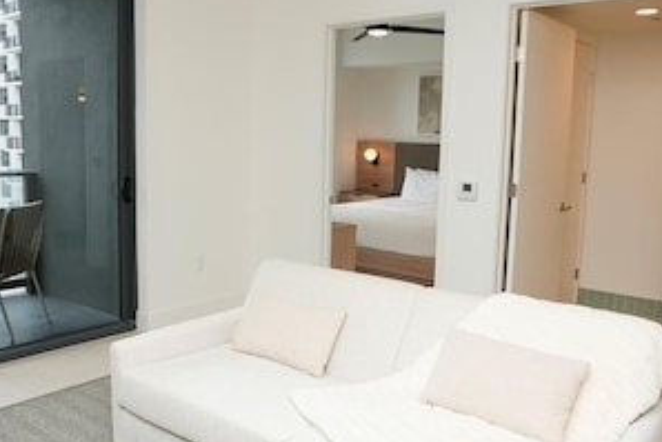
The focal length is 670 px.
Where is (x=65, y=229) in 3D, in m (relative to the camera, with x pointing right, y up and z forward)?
(-1.86, -0.06, 4.50)

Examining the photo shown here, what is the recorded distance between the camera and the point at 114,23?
175 inches

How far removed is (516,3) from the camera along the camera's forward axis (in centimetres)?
388

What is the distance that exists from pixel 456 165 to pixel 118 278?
8.05 ft

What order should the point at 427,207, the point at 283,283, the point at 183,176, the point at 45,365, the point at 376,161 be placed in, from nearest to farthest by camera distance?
the point at 283,283, the point at 45,365, the point at 183,176, the point at 427,207, the point at 376,161

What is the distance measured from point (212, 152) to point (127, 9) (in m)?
1.17

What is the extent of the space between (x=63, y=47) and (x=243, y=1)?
143 cm

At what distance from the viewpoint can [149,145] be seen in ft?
14.7

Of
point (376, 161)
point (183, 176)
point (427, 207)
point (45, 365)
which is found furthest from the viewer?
point (376, 161)

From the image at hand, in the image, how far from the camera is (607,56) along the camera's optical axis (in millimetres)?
5668

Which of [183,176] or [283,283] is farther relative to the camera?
[183,176]

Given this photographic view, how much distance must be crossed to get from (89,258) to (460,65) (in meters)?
2.83

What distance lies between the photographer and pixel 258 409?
7.58 ft

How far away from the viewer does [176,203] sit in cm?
473

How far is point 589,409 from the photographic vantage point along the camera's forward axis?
2152 millimetres

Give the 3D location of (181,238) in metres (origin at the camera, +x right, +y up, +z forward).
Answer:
(-1.11, -0.13, 4.81)

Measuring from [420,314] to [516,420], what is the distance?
61 centimetres

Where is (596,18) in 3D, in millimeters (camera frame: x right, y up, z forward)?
(1875, 1446, 4898)

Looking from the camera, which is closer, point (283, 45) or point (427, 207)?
point (283, 45)

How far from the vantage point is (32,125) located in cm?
418

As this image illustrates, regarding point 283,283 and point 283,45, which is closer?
point 283,283

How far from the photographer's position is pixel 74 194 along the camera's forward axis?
447 cm

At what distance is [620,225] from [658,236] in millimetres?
294
